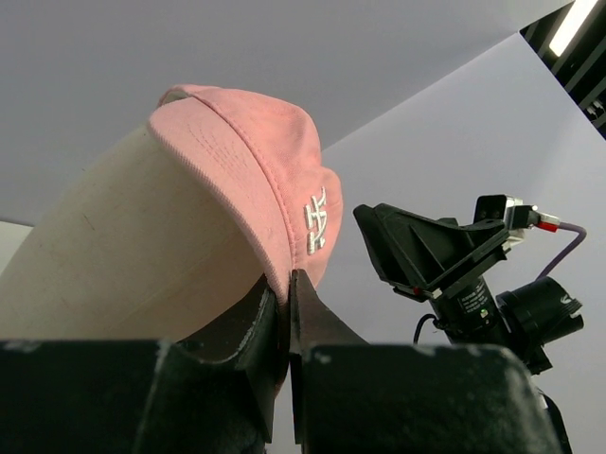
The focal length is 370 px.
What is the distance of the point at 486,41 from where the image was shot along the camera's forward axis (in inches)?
29.09

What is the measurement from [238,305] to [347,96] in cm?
65.0

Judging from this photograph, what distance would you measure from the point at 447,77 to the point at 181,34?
0.60 metres

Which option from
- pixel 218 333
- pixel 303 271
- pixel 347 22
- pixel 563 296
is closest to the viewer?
pixel 218 333

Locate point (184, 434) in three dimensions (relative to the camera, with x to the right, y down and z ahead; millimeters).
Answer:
(-12, 21, 37)

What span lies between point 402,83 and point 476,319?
54.4 cm

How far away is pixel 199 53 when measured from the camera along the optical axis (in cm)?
45.5

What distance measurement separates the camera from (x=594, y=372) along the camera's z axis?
62.9 cm

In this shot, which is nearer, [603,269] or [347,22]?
[347,22]

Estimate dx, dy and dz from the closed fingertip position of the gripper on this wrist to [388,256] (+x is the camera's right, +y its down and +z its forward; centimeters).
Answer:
(8.9, 0.7, 20.7)

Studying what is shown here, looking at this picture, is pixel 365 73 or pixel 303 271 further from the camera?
pixel 365 73

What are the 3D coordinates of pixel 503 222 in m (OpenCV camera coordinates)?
(0.180, -0.008, 0.330)

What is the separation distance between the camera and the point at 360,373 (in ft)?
0.11

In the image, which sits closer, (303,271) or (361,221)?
(303,271)

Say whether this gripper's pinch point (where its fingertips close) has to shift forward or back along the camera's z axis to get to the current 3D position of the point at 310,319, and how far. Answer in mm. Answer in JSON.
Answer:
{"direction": "back", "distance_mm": 58}

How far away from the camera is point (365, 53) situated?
60.1 centimetres

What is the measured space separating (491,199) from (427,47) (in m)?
0.41

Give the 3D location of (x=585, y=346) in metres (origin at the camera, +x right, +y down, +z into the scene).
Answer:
(0.494, 0.200, 0.638)

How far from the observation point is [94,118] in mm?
469

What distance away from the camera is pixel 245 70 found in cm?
51.5

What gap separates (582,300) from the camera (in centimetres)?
65.6

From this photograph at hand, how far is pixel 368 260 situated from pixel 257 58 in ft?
1.49

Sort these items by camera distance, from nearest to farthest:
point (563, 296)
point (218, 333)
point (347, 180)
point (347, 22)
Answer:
point (218, 333) → point (563, 296) → point (347, 22) → point (347, 180)

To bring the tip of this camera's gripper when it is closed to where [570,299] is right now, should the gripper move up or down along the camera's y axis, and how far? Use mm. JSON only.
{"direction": "down", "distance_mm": 46}

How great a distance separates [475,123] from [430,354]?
0.84m

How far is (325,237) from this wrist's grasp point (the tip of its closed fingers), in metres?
0.02

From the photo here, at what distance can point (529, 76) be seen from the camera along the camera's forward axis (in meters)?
0.76
